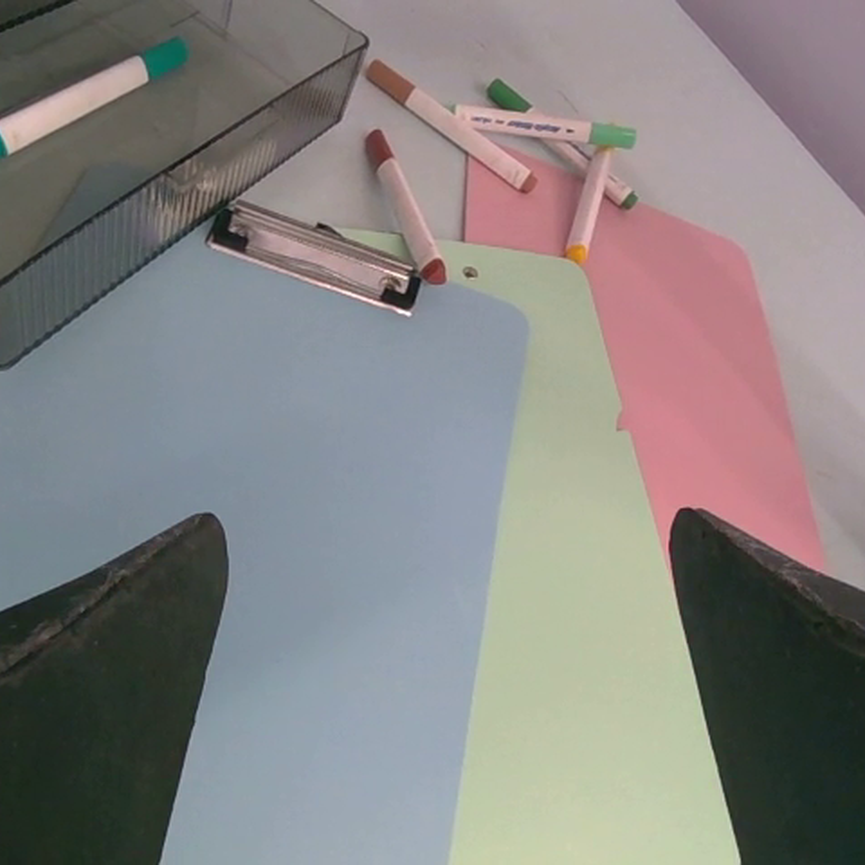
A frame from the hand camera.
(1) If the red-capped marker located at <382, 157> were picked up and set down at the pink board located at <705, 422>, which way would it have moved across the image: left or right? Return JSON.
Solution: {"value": "right"}
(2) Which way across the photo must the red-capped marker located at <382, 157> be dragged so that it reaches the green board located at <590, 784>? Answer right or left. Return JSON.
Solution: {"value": "right"}
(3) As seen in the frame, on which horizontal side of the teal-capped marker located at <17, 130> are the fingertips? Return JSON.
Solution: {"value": "right"}
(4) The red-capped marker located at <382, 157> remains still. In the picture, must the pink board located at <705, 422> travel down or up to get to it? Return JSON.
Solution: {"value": "up"}
